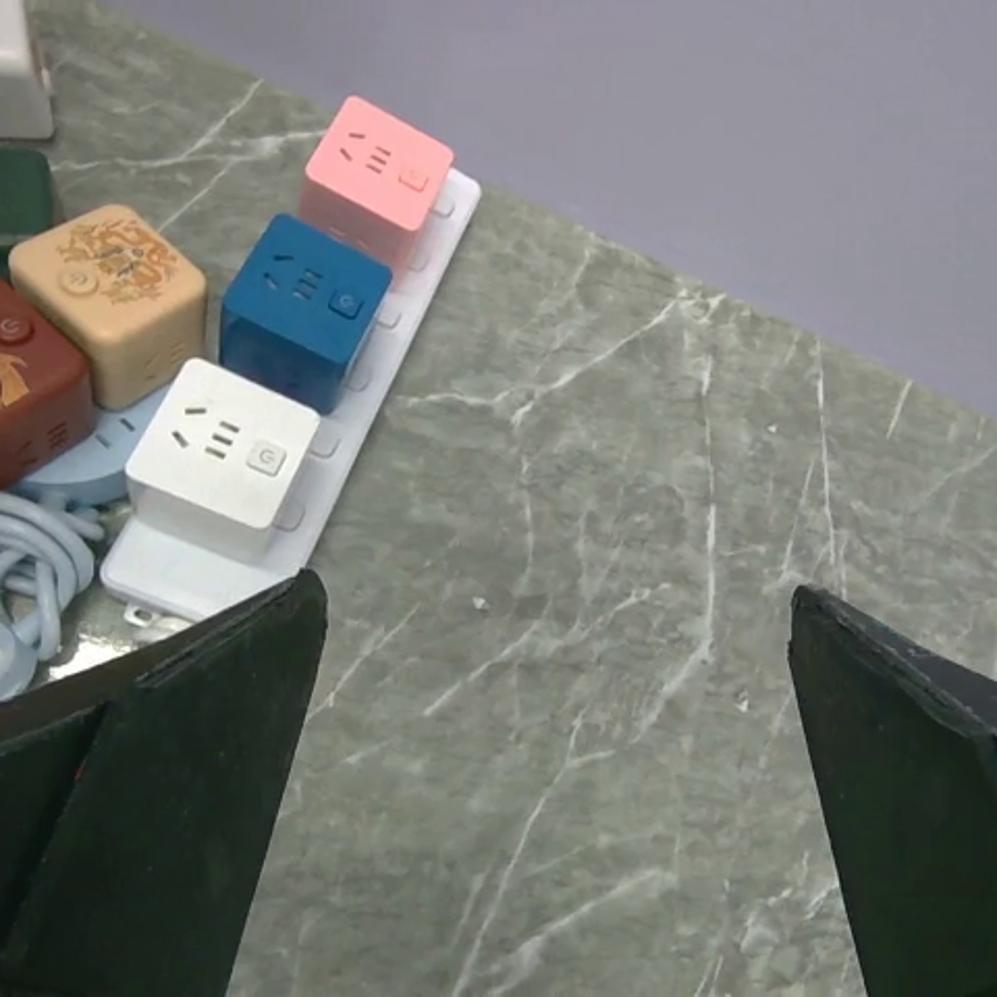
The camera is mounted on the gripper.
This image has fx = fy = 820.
When the socket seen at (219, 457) is pulled away from the pink cube seen at (374, 175), which side of the socket goes first, left or right? Answer: left
If you cut the photo vertically between the pink cube seen at (374, 175) and the socket, would the socket be on the right-hand piece? Answer: no
To centre the blue cube plug in a zoomed-in view, which direction should the view window pan, right or left? Answer: left
Is a leftward sweep from the image centre the one that risks meeting the blue cube plug? Answer: yes
